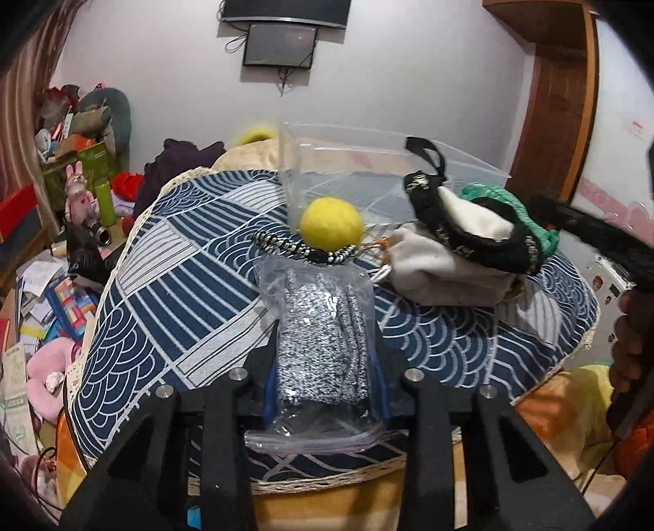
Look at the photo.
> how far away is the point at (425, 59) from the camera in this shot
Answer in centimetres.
~118.4 cm
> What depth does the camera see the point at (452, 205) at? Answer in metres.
~0.148 m
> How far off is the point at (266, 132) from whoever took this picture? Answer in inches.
~53.3 in
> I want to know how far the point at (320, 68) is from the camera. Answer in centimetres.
~116.8 cm
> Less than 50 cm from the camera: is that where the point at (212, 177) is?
yes
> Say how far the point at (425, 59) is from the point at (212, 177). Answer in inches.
~69.0 in
